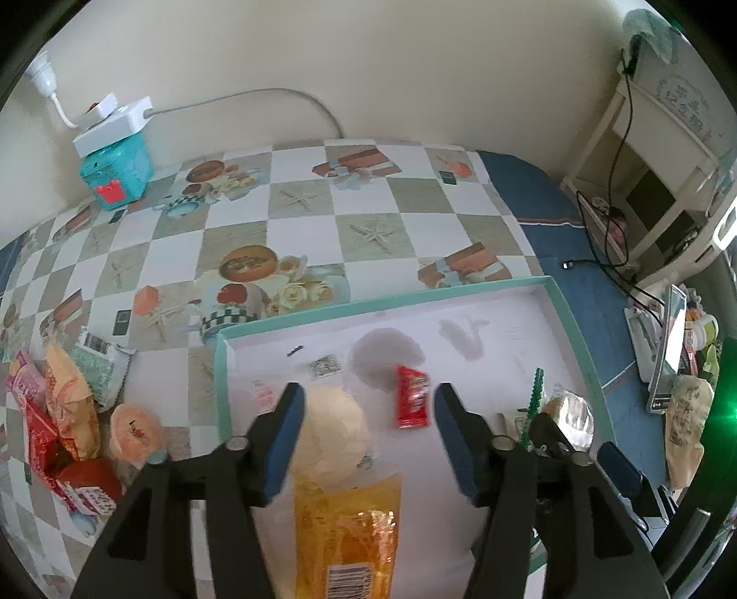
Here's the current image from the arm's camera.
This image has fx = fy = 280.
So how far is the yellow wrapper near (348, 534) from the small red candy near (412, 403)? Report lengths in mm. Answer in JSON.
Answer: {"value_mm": 97}
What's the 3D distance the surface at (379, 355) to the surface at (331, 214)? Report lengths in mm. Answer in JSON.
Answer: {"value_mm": 149}
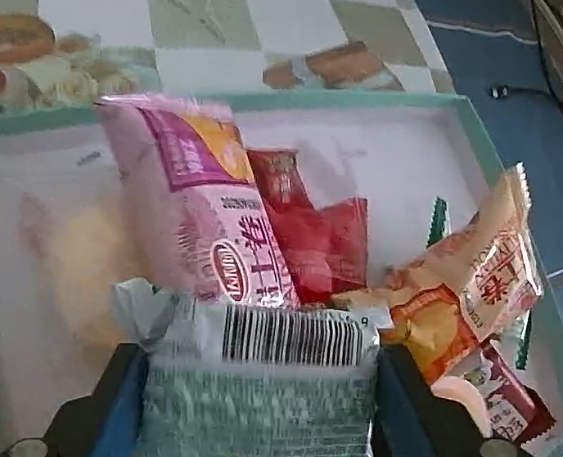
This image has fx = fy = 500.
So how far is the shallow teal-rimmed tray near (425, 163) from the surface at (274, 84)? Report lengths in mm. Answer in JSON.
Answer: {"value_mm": 107}
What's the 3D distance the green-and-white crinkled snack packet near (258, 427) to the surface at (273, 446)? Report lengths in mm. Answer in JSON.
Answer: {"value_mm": 6}
